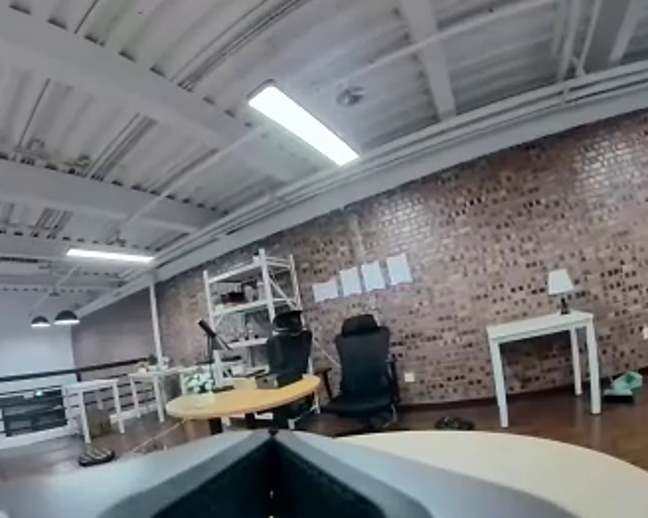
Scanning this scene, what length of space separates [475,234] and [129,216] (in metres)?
3.640

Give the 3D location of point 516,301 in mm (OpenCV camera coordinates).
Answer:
(1793, 361, 2575)

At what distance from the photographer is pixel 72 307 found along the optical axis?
442.4cm

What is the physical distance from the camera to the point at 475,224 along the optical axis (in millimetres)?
2823

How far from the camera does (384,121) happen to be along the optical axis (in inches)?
117.73

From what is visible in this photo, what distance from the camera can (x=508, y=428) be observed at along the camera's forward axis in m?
1.977

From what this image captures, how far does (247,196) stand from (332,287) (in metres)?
1.754

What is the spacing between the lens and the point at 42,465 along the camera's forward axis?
6.077 ft

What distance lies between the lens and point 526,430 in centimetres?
186.4

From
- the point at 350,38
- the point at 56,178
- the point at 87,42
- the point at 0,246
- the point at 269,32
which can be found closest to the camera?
the point at 87,42

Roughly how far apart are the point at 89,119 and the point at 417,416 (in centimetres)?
397.8

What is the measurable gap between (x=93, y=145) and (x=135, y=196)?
3.068 feet

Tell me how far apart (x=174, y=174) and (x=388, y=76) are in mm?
2391

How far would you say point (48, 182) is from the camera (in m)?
2.136

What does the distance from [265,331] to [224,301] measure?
2.282 ft

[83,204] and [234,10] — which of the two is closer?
[234,10]

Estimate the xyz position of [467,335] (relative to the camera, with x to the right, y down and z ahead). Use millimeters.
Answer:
(1393, 706, 2742)

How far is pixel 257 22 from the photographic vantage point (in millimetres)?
1637

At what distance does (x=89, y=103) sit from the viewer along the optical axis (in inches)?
68.43

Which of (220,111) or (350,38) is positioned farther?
(220,111)

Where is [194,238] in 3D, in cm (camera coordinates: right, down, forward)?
(-177.2, -31.0, 386.9)

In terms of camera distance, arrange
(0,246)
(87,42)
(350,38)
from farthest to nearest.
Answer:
(0,246) > (350,38) > (87,42)

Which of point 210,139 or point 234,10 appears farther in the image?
point 210,139
